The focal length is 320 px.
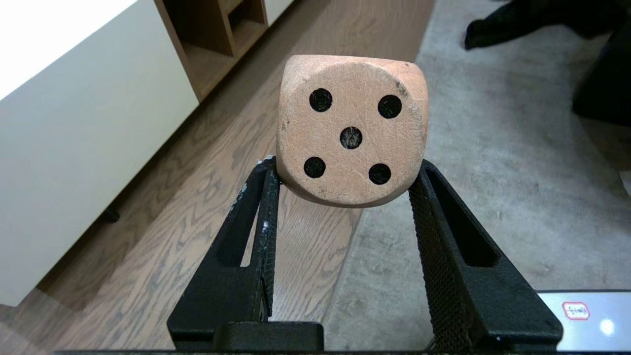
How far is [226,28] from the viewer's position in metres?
0.846

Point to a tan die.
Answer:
[351,130]

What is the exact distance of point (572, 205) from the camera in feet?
2.566

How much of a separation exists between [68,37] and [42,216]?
0.310m

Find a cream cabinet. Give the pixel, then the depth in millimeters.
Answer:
(79, 128), 566 millimeters

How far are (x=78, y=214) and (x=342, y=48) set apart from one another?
0.917 meters

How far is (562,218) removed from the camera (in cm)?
76.4

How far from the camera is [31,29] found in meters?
0.528

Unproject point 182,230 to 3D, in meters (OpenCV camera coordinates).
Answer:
(-0.326, 0.124, 0.787)

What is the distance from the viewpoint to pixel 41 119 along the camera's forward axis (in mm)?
505

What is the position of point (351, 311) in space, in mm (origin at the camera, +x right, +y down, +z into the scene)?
(77, 276, 670)

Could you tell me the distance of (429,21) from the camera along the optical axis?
1.188m

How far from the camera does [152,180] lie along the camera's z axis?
2.839 ft

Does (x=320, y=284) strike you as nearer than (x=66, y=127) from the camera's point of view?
No

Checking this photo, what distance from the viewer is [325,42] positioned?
1143mm

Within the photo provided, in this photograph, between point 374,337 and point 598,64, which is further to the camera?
point 598,64

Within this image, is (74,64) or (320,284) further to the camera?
(320,284)

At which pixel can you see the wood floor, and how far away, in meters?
[206, 206], 0.820 meters

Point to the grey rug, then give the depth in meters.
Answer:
(492, 173), 0.838 meters

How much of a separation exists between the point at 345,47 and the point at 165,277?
0.911m

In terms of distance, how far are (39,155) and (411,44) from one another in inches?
42.55
